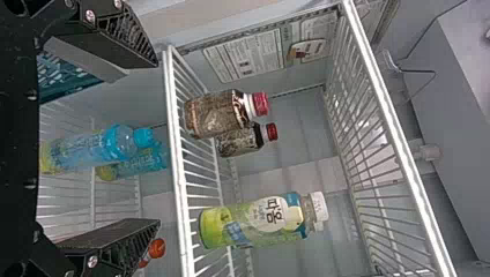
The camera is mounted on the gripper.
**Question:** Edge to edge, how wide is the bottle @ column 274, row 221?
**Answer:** Roughly 6.8 cm

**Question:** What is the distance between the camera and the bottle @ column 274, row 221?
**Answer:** Roughly 33.3 cm

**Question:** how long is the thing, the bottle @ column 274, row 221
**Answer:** Roughly 17.7 cm

